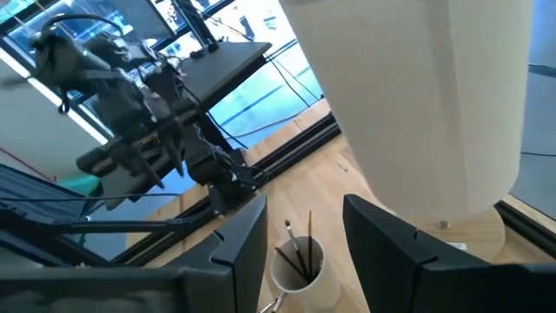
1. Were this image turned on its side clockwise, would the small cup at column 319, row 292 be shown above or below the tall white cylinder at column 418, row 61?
above
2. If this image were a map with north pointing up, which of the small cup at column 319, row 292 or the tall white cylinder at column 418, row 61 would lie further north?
the tall white cylinder
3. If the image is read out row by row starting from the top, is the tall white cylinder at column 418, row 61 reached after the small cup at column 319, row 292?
no
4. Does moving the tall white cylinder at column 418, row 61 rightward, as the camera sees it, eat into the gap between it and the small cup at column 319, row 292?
no
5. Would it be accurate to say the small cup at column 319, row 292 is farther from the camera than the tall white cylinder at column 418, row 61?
yes
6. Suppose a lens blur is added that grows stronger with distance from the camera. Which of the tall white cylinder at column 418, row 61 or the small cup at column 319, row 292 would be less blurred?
the tall white cylinder
